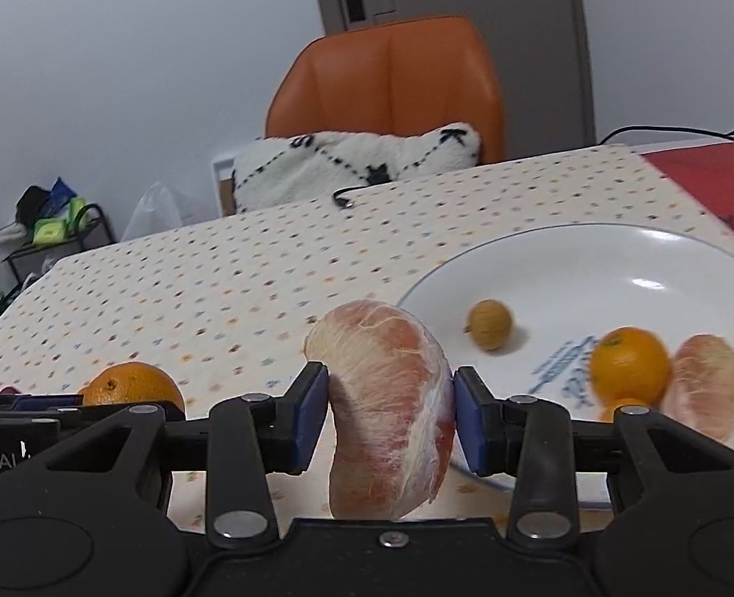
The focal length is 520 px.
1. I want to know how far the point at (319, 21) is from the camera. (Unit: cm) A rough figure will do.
153 cm.
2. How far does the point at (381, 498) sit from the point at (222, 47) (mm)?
1775 mm.
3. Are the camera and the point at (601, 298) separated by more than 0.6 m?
No.
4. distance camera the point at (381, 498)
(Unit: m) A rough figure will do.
0.12 m.
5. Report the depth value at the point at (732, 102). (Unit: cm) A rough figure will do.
86 cm.
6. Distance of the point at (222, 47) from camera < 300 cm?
Yes.
